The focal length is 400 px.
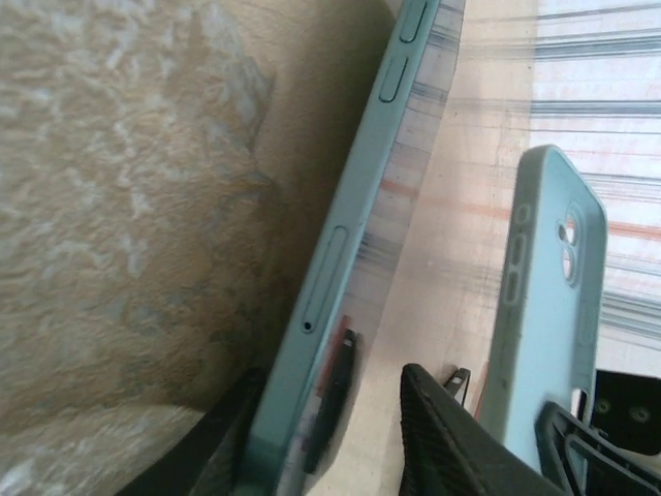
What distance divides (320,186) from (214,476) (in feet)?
0.224

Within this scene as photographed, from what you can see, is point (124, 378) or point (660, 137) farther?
point (660, 137)

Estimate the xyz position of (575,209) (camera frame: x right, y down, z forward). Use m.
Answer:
(0.116, -0.017, 0.186)

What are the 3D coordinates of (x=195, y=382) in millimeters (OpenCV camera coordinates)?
(-25, 27, 78)

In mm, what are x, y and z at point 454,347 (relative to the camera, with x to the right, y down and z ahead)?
(103, 82, 321)

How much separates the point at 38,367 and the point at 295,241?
5.8 cm

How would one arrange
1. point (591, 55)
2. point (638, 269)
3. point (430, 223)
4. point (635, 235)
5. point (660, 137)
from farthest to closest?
1. point (638, 269)
2. point (635, 235)
3. point (660, 137)
4. point (591, 55)
5. point (430, 223)

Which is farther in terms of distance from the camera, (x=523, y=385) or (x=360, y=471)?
(x=360, y=471)

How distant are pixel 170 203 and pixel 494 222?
0.368 meters

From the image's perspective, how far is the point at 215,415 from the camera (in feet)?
0.239

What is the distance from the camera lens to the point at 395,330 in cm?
18.0

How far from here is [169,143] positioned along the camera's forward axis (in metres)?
0.063

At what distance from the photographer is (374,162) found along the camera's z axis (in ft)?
0.270

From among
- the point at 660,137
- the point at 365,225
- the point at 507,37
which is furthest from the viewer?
the point at 660,137

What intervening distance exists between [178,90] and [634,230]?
0.762m

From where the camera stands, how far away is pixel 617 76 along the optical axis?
0.416 m

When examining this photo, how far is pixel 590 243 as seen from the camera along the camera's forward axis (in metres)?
0.193

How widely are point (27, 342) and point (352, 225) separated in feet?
0.176

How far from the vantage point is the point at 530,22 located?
35.3 cm

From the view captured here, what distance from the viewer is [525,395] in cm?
14.1

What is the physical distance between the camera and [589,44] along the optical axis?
0.397 m

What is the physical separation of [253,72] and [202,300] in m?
0.044

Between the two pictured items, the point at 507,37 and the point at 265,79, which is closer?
the point at 265,79
